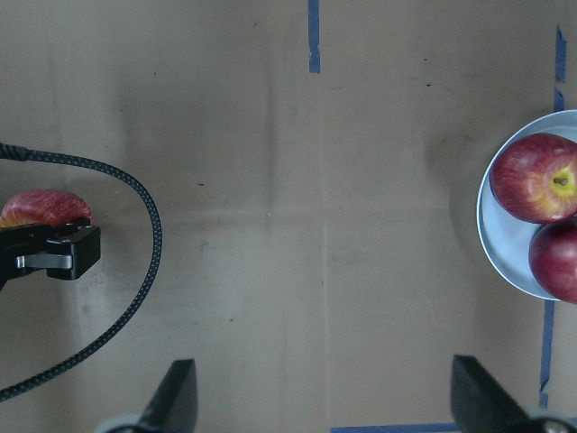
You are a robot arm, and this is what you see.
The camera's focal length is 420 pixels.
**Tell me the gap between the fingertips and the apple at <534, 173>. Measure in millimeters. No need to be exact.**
Around 279mm

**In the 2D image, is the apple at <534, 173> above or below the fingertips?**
Above

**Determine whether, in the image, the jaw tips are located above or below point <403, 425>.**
Above

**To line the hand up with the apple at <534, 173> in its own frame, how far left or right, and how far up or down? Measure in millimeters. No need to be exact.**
Right by 187mm / up by 75mm

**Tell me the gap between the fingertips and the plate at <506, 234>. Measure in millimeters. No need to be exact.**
Around 327mm

